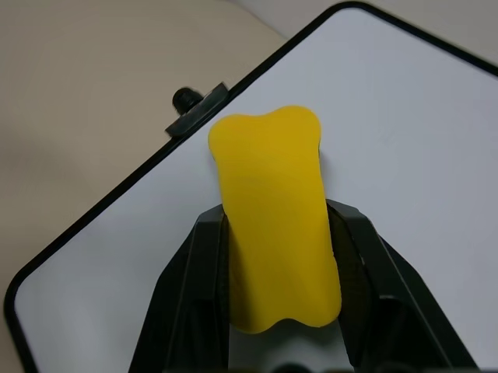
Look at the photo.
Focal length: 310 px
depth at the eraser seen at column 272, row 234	8.5 cm
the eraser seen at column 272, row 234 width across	2.8 cm
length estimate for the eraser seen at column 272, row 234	6.2 cm
